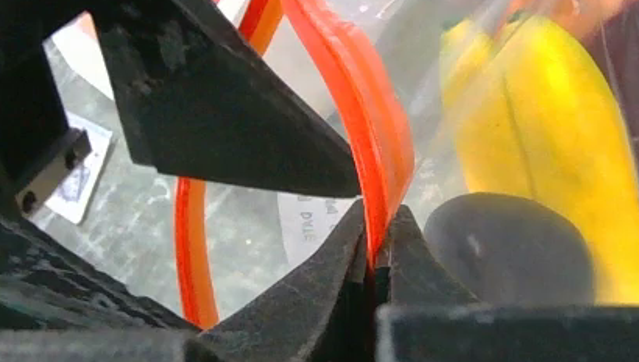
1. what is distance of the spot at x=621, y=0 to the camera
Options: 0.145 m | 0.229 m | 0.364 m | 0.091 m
0.229 m
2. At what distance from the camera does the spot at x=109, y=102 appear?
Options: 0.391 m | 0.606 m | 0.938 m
0.606 m
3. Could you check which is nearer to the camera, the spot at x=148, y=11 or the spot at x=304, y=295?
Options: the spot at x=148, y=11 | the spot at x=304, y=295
the spot at x=304, y=295
